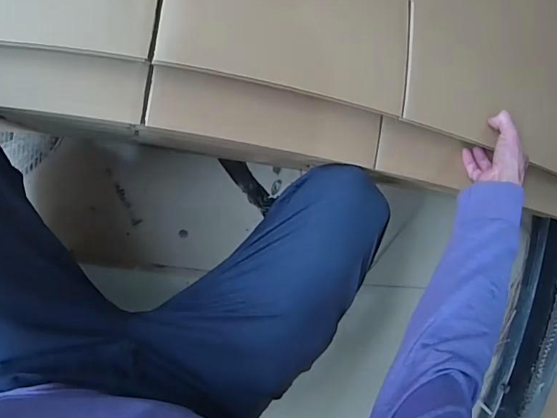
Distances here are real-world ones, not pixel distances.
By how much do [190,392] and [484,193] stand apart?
0.409 meters

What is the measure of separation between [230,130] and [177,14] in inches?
5.81

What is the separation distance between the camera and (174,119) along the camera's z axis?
18.38 inches

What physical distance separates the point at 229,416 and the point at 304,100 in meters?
0.376

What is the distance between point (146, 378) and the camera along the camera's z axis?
42.4cm

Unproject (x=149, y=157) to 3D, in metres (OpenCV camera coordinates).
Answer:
(-0.209, -0.085, 0.699)

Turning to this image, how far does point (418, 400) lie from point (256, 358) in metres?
0.199

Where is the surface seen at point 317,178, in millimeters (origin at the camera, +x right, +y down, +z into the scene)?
(51, -38, 563)

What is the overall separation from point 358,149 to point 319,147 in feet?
0.179

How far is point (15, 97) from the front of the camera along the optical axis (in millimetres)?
405

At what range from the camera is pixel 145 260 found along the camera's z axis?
2.355 feet

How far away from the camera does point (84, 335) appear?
1.402 feet

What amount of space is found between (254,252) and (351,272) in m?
0.120

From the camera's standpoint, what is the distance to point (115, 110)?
1.446 ft

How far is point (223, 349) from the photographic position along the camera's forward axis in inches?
18.20

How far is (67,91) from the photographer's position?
42.0cm

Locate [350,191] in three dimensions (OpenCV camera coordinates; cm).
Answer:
(8.8, -2.1, 53.3)

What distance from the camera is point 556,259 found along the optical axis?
978mm
